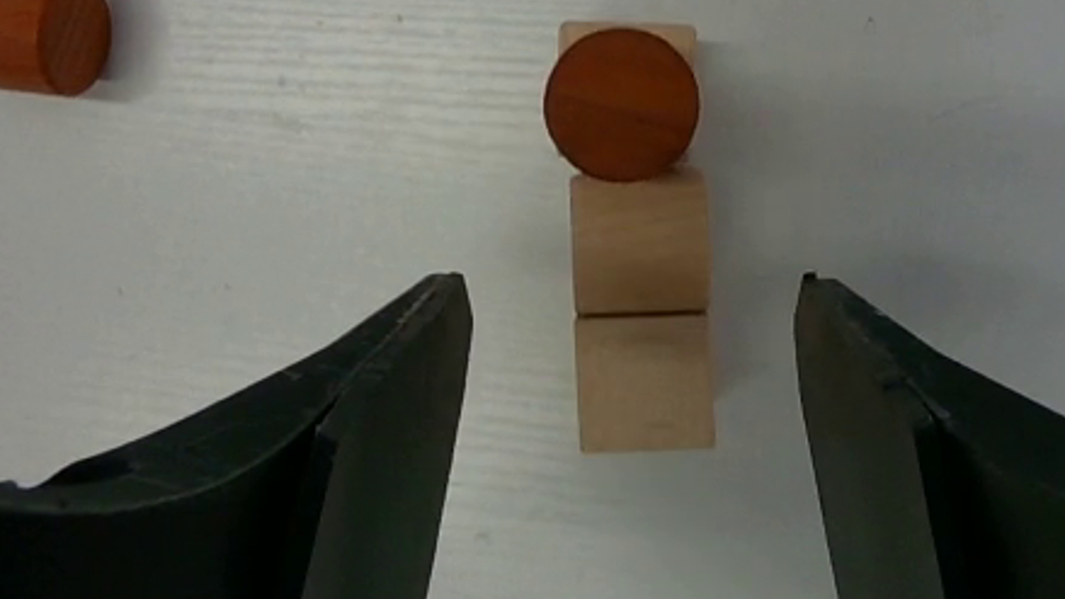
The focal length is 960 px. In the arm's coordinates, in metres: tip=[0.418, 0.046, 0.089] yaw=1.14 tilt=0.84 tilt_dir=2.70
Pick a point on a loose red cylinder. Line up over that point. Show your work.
Loose red cylinder: pixel (13, 27)
Where the gripper would land: (630, 255)
Error right in the picture ≈ -0.135 m
Error up in the picture ≈ 0.051 m
Picture right, in the arm's axes = (cos(yaw), sin(yaw)) = (cos(1.14), sin(1.14)) = (0.418, 0.909)
Picture up, in the arm's axes = (-sin(yaw), cos(yaw)) = (-0.909, 0.418)
Move = error right · picture right + error up · picture up = -0.135 · (0.418, 0.909) + 0.051 · (-0.909, 0.418) = (-0.103, -0.101) m
Target = tip + move = (0.418, 0.046) + (-0.103, -0.101) = (0.315, -0.055) m
Length of the move = √((-0.103)² + (-0.101)²) = 0.144 m
Lined up before moving (within 0.02 m)? 0.144 ≥ 0.02, so no
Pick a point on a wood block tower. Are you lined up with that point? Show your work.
Wood block tower: pixel (641, 243)
Where the gripper would land: (630, 255)
Error right in the picture ≈ 0.002 m
Error up in the picture ≈ 0.002 m
Picture right, in the arm's axes = (cos(yaw), sin(yaw)) = (cos(1.14), sin(1.14)) = (0.418, 0.909)
Picture up, in the arm's axes = (-sin(yaw), cos(yaw)) = (-0.909, 0.418)
Move = error right · picture right + error up · picture up = 0.002 · (0.418, 0.909) + 0.002 · (-0.909, 0.418) = (-0.001, 0.003) m
Target = tip + move = (0.418, 0.046) + (-0.001, 0.003) = (0.417, 0.049) m
Length of the move = √((-0.001)² + 0.003²) = 0.003 m
Lined up (within 0.02 m)? 0.003 < 0.02, so yes
